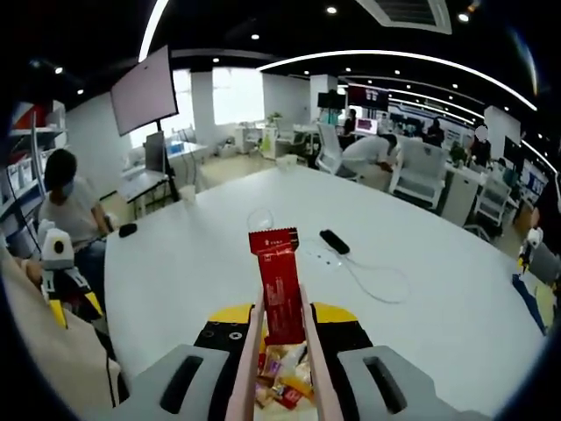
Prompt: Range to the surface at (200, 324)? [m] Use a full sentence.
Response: The surface at (200, 324) sits 0.32 m from the camera.

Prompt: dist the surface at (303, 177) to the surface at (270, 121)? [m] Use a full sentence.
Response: In the real scene, the surface at (303, 177) and the surface at (270, 121) are separated by 3.40 m, point to point.

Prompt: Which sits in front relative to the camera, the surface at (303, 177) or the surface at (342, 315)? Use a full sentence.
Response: For the surface at (303, 177) versus the surface at (342, 315), closer to the camera is the surface at (342, 315).

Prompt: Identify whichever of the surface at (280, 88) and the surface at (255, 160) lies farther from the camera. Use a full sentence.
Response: Of the surface at (280, 88) and the surface at (255, 160), the camera is farther from the surface at (280, 88).

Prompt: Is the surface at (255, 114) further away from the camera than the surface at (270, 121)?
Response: yes

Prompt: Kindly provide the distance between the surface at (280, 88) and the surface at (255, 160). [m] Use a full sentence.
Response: The Euclidean distance from the surface at (280, 88) to the surface at (255, 160) measures 3.04 m.

